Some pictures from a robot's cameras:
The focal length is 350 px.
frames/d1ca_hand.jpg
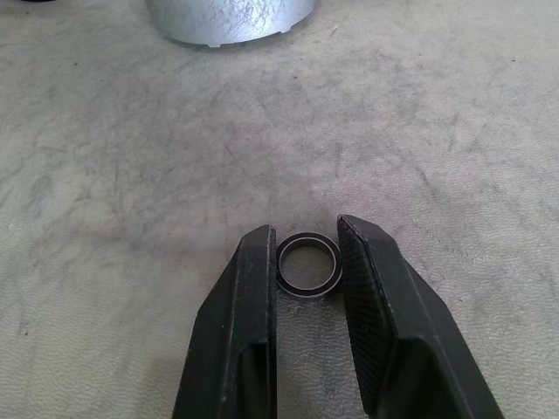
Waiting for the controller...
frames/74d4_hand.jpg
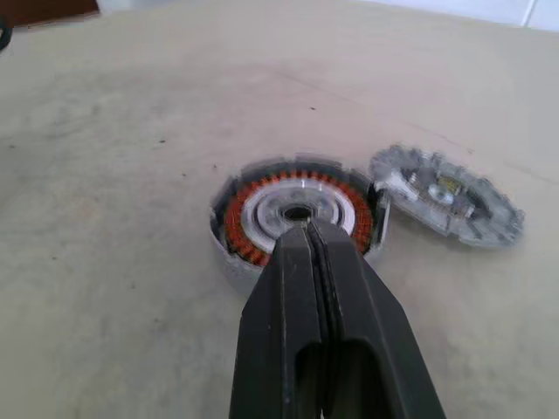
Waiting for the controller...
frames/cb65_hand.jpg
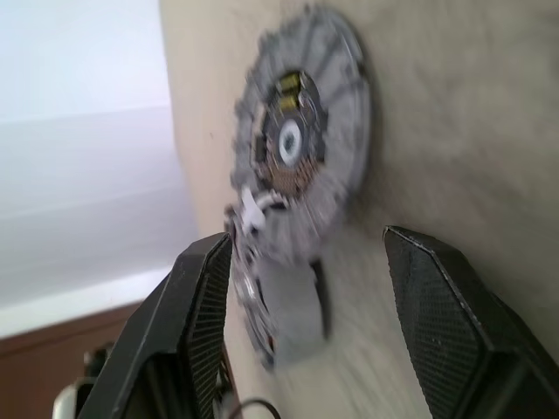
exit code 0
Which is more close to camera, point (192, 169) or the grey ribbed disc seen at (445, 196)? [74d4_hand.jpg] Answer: the grey ribbed disc seen at (445, 196)
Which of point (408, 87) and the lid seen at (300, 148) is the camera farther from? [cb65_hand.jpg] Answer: the lid seen at (300, 148)
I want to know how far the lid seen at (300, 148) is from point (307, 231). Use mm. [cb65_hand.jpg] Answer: 30 millimetres
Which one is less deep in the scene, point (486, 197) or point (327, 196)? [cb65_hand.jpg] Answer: point (486, 197)
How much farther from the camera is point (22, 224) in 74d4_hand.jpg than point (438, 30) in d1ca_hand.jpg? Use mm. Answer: 60 millimetres
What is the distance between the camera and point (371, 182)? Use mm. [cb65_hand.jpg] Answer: 112 millimetres
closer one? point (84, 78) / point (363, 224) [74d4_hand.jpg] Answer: point (363, 224)
